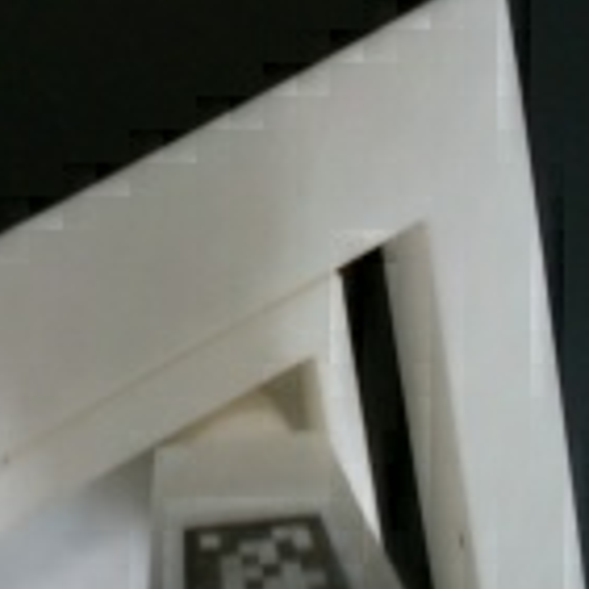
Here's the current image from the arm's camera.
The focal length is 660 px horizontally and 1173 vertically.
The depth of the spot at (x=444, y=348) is 12.3 centimeters.
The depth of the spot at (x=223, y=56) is 13.7 centimeters.
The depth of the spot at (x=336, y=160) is 11.5 centimeters.
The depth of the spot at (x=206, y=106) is 13.7 centimeters.
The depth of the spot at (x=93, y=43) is 13.2 centimeters.
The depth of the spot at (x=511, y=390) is 12.5 centimeters.
